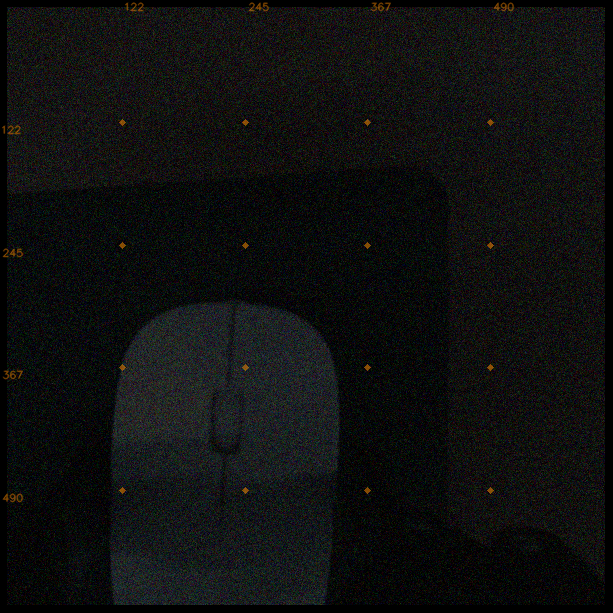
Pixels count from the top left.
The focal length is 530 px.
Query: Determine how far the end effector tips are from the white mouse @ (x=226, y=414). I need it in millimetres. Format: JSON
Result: {"value_mm": 44}
